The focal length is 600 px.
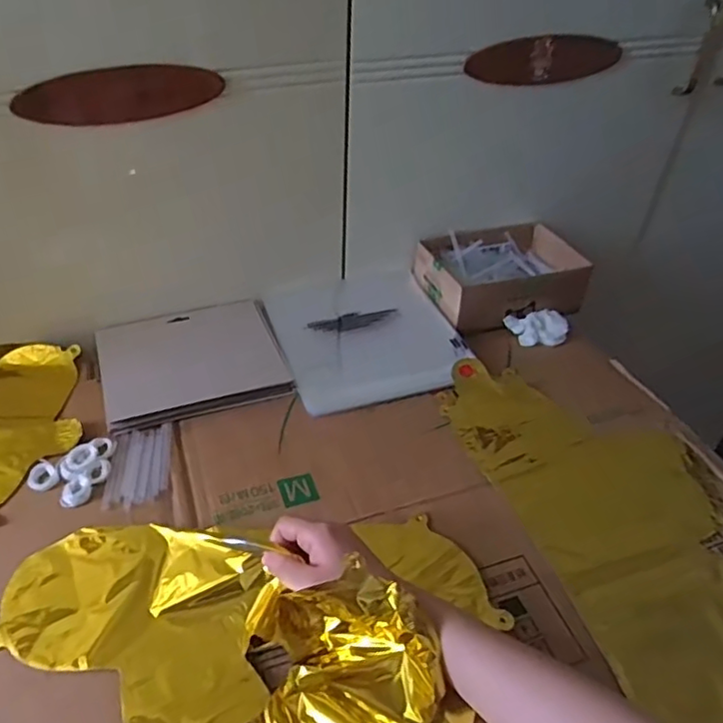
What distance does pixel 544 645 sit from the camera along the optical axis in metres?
0.469

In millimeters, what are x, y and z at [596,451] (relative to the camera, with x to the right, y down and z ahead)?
(233, 90, 613)

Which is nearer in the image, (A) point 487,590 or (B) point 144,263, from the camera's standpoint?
(A) point 487,590

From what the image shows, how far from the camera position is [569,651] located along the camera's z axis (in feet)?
1.525

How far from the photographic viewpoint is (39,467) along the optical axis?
0.551 metres

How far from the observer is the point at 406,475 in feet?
1.929

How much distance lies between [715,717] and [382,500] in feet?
0.956

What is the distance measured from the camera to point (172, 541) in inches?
18.87

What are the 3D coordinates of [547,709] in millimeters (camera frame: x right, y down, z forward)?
(118, 222, 387)

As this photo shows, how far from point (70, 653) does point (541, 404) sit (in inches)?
19.39

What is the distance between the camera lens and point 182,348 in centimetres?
68.8

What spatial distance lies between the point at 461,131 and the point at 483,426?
429 millimetres

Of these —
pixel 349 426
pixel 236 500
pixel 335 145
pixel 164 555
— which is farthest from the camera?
pixel 335 145

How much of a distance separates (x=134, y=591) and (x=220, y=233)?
0.417 m

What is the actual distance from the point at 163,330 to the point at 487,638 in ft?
1.611

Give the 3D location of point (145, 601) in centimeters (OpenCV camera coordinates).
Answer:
(-16.9, 18.7, 45.4)

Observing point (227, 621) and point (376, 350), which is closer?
point (227, 621)

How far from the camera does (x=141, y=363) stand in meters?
0.661

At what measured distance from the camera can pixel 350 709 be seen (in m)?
0.411

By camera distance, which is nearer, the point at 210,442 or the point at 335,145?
the point at 210,442

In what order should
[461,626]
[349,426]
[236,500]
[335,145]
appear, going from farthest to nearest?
[335,145] > [349,426] > [236,500] > [461,626]

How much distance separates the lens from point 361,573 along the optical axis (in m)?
0.413

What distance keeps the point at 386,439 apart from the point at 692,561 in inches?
11.33
